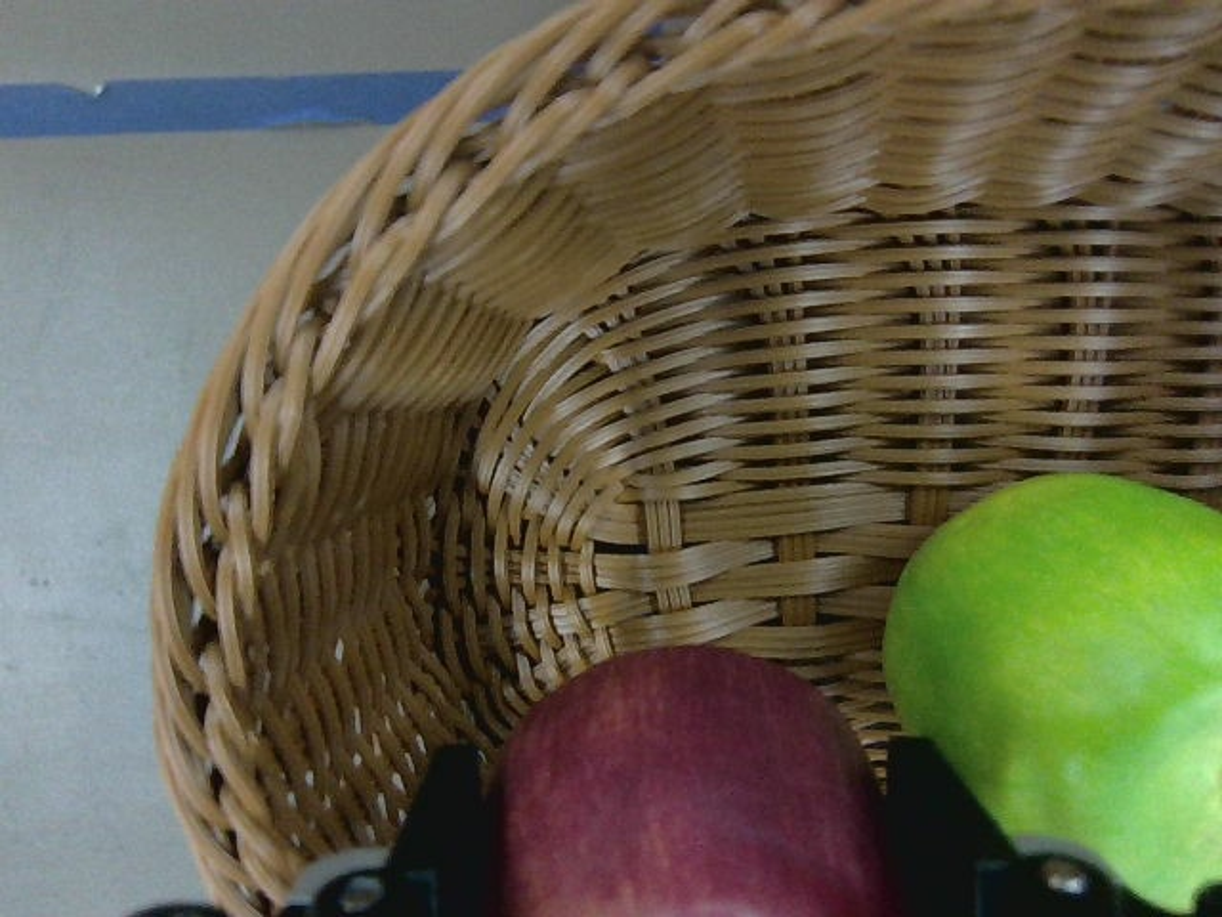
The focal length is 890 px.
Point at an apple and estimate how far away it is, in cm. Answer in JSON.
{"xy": [690, 778], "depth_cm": 13.3}
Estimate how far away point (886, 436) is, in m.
0.199
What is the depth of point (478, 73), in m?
0.122
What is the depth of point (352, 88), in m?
0.177
